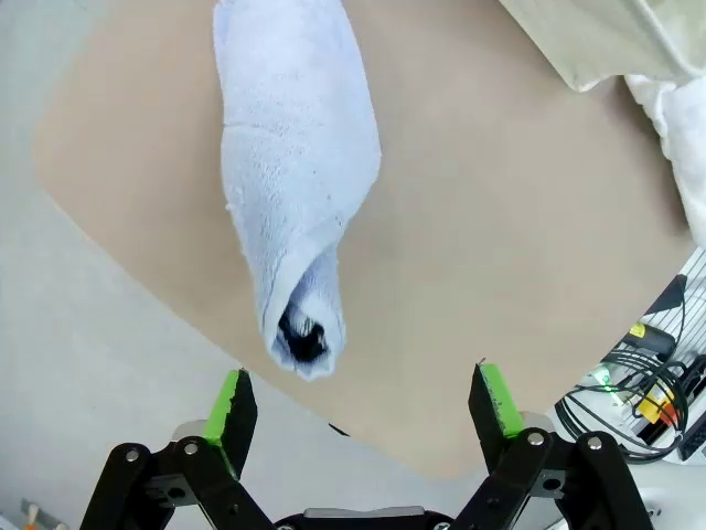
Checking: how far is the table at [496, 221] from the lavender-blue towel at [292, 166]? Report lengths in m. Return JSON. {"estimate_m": 0.221}
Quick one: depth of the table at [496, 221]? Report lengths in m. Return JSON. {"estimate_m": 0.322}
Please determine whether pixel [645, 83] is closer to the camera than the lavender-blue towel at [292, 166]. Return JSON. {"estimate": false}
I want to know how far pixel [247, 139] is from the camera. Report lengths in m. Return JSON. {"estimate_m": 0.163}
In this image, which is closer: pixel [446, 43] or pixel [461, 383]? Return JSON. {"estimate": "pixel [446, 43]"}
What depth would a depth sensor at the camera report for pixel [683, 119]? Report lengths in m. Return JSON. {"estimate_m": 0.236}
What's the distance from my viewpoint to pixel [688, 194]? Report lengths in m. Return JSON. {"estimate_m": 0.286}
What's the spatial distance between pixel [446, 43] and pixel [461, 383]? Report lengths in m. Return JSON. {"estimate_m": 0.312}
